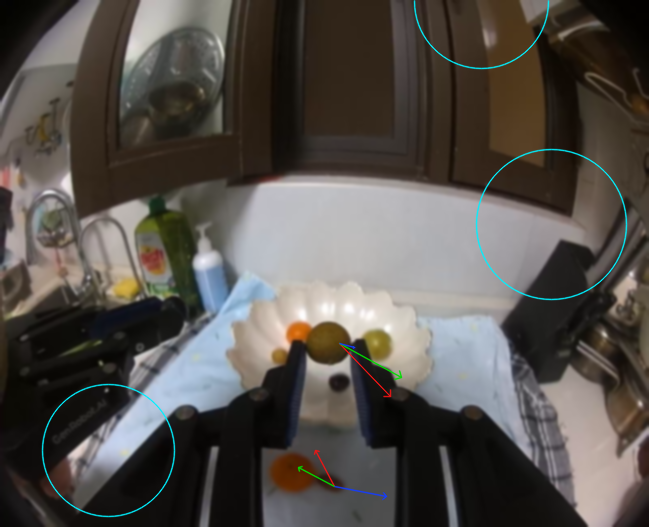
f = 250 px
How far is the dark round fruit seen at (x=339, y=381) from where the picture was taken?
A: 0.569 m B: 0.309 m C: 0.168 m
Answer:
B
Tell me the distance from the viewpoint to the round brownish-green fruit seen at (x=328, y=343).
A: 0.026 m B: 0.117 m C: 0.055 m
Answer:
B
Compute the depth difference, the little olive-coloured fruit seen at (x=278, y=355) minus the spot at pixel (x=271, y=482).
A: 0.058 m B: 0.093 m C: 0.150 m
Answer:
C
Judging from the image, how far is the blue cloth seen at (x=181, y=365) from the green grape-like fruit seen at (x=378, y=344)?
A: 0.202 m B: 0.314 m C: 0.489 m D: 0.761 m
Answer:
B
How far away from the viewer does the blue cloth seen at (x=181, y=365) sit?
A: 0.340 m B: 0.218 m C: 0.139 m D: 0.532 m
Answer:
A
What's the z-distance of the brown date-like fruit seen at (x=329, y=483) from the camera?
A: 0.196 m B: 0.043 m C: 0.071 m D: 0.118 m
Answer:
A
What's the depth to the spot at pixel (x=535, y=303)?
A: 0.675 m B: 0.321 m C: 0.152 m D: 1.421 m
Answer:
B
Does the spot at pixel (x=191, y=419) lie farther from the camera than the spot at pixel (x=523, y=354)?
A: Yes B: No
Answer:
B
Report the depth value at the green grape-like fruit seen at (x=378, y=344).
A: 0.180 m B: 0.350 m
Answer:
B
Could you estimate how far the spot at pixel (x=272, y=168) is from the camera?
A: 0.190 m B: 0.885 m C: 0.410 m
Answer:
C
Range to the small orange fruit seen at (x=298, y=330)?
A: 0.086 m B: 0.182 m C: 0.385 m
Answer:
C
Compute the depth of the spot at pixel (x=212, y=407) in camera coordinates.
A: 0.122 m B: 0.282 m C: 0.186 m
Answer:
B
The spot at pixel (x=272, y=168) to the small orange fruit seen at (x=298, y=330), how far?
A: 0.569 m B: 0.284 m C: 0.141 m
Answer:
B
